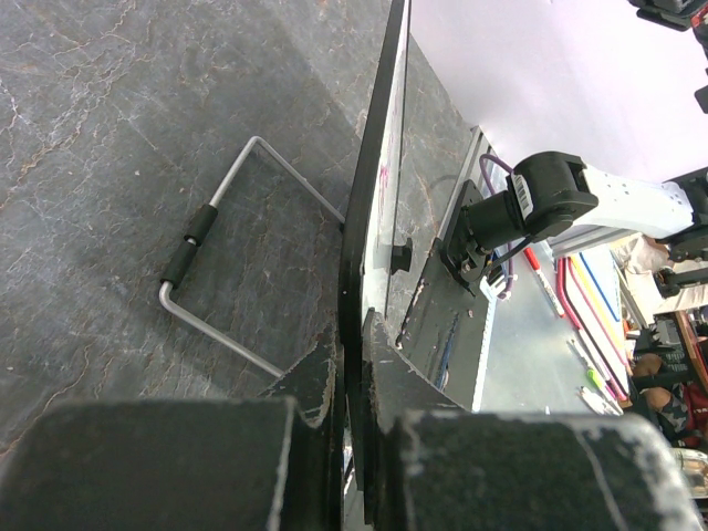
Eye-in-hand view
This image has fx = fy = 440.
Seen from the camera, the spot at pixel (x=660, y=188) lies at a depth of 0.507 m.
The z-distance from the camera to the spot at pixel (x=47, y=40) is 0.228 m.
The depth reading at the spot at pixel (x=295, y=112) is 0.374 m.
